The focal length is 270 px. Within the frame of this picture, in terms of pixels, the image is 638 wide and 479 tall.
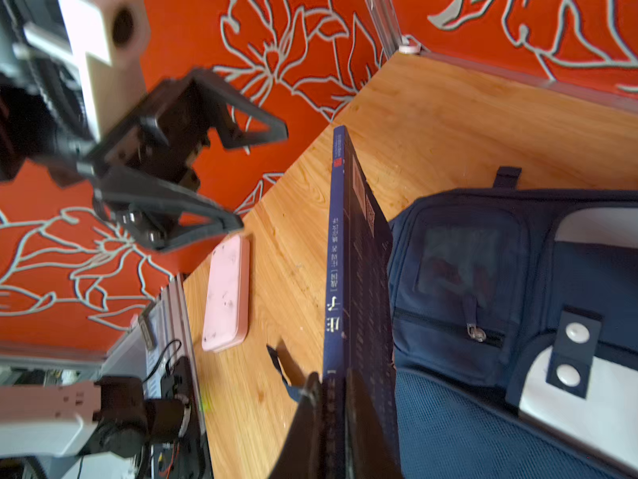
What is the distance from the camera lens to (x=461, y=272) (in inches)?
11.18

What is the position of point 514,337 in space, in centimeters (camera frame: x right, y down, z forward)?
(17.8, 8.3, 23.7)

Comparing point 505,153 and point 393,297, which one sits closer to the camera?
point 393,297

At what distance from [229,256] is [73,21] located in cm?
44.7

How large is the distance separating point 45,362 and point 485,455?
0.869m

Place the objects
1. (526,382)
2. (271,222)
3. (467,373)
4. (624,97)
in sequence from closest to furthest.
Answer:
(526,382), (467,373), (624,97), (271,222)

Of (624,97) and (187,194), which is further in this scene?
(624,97)

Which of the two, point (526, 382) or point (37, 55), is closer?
point (37, 55)

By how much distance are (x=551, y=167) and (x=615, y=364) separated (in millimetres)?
221

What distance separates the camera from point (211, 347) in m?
0.484

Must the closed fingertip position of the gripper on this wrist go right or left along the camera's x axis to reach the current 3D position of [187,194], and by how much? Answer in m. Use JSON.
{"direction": "left", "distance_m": 0.088}

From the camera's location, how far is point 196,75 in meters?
0.222

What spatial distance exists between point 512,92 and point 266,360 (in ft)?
1.790

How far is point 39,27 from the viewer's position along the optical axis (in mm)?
144

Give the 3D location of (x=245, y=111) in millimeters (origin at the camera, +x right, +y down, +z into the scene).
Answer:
(-60, -99, 223)

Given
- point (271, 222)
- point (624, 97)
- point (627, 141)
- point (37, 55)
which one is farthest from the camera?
point (271, 222)

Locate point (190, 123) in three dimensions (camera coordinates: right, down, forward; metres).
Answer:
(-0.108, -0.092, 0.230)

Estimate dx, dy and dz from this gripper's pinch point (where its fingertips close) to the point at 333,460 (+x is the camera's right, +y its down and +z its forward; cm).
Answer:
(0.0, 0.8, -2.2)

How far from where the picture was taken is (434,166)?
1.343 ft

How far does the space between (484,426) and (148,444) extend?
18.85 inches

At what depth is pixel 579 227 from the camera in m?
0.224

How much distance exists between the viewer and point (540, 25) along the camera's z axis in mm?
335

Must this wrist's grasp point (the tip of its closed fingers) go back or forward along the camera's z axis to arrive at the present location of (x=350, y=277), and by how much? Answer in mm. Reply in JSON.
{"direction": "forward", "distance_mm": 33}

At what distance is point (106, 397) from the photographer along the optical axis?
0.387 metres

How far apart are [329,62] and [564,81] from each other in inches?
16.68

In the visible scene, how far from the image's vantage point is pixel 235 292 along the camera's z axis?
1.648 ft

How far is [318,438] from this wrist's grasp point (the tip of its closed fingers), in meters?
0.027
